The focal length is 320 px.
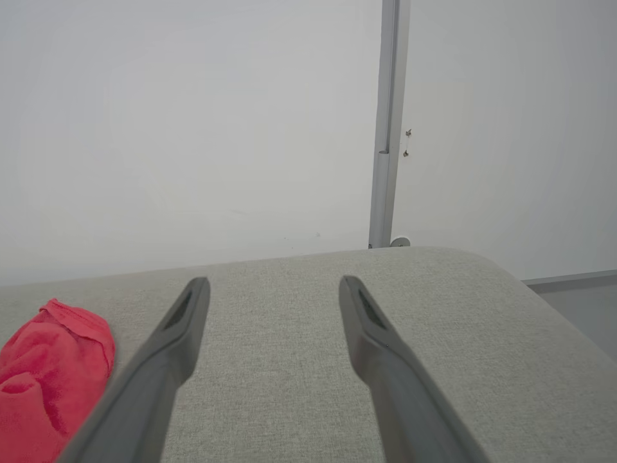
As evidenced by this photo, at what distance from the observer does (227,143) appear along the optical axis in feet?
1.735

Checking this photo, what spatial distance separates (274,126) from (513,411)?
469 mm

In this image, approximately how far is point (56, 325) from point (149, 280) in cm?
13.1

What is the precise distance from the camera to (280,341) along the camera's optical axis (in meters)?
0.310

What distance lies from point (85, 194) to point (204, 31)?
332 millimetres

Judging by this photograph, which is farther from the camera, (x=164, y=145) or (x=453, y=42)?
(x=453, y=42)

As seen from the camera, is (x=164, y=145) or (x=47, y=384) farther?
(x=164, y=145)

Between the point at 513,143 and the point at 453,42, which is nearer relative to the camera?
the point at 453,42

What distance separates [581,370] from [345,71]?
0.467m

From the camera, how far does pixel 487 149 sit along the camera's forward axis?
2.269 feet

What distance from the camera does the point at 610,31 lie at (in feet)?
2.104

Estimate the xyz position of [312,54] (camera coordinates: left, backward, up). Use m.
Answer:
(-0.005, -0.500, 0.275)

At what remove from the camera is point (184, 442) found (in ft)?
0.729

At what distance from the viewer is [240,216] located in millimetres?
588

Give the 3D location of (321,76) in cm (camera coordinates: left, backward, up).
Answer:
(-2.0, -51.6, 24.8)

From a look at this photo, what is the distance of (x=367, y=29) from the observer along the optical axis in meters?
0.508

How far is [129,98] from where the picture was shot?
46.6 cm
